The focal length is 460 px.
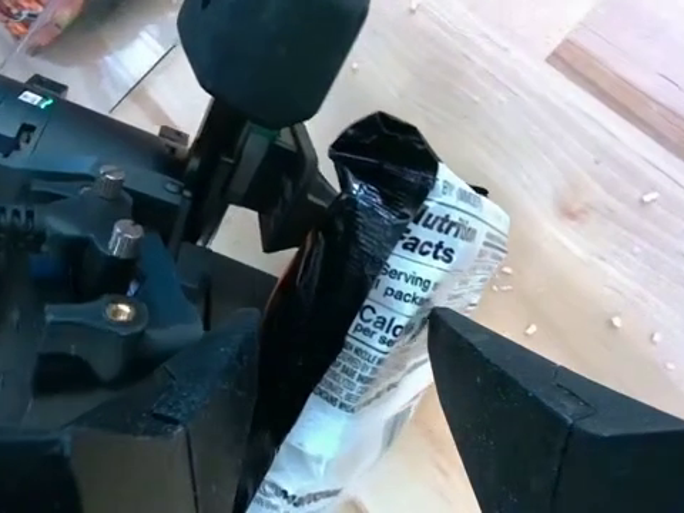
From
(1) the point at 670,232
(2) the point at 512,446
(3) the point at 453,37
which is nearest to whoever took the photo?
(2) the point at 512,446

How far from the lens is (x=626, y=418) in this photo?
6.4 centimetres

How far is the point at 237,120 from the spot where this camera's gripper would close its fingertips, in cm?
6.7

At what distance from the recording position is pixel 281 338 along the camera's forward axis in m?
0.12

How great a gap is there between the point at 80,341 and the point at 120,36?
0.26m

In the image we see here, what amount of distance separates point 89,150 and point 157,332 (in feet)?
0.22

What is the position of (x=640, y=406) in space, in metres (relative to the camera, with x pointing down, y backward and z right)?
(0.021, -0.068, 0.042)

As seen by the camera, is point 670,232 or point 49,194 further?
point 670,232

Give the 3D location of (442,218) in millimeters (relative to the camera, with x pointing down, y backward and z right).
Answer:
(-8, -106, 22)

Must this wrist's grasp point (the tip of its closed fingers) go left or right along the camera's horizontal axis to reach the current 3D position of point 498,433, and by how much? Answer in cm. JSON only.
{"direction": "right", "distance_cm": 2.3}

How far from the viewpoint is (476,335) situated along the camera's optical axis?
0.09 metres

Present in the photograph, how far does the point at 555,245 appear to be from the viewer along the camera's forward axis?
0.17m

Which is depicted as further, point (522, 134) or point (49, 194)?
point (522, 134)

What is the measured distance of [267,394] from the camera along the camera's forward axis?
0.12m

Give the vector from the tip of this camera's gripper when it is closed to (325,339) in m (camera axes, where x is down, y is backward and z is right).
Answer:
(0.002, -0.003, -0.007)

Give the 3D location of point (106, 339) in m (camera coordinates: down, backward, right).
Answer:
(0.014, -0.077, -0.040)

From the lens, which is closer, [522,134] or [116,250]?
[116,250]

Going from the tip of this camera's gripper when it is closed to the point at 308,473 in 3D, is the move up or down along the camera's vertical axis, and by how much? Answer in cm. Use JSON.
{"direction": "down", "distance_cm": 3.3}

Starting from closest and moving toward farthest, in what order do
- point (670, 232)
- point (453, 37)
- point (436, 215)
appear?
point (436, 215)
point (670, 232)
point (453, 37)

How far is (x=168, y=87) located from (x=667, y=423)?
26.5 centimetres

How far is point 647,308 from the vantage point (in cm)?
16.2

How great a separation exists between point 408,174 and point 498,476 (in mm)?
64

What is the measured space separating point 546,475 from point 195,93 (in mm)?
240

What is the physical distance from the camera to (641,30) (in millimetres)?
165

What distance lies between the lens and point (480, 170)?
0.607 ft

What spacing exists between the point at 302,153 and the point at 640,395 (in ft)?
0.45

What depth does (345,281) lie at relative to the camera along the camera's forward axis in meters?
0.11
